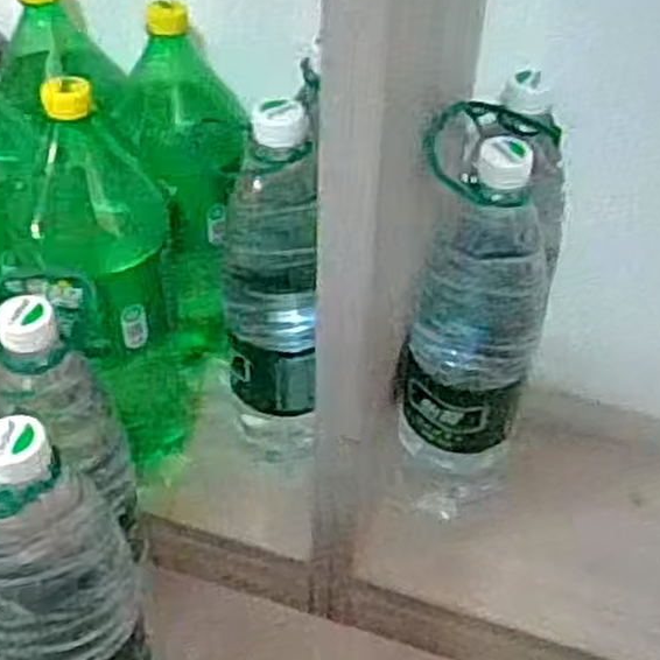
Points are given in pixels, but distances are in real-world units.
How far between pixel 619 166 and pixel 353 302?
0.49 m

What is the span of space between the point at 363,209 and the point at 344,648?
41.6cm

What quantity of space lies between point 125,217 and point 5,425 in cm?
18.4

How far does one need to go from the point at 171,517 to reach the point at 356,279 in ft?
1.11

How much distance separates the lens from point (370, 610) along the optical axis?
71.3 centimetres

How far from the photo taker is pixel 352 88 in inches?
16.38

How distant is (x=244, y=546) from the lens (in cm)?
73.5

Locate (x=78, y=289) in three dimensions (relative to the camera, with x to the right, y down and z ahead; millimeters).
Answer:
(-162, -26, 605)

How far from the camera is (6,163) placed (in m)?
0.64

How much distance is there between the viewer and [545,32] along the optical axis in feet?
2.03

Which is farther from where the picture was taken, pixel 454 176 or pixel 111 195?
pixel 111 195

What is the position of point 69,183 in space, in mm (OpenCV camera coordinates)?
(-162, -92, 584)

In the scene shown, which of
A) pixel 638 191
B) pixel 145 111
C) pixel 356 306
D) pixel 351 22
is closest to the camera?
pixel 351 22

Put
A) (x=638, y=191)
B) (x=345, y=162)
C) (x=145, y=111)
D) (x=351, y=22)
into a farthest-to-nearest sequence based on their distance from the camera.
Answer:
(x=638, y=191) > (x=145, y=111) > (x=345, y=162) > (x=351, y=22)

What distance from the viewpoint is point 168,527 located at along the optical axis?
29.31 inches

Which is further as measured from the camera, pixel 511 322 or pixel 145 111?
pixel 145 111

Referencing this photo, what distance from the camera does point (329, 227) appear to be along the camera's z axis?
0.47m

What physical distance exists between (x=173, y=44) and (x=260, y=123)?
0.486ft

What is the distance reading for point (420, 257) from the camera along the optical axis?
577 mm

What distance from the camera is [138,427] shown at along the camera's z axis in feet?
2.41

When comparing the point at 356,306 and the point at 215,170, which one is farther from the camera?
the point at 215,170

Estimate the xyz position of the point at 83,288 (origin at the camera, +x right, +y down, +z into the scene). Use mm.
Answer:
(-159, -27, 606)

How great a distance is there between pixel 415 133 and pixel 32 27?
1.091 ft
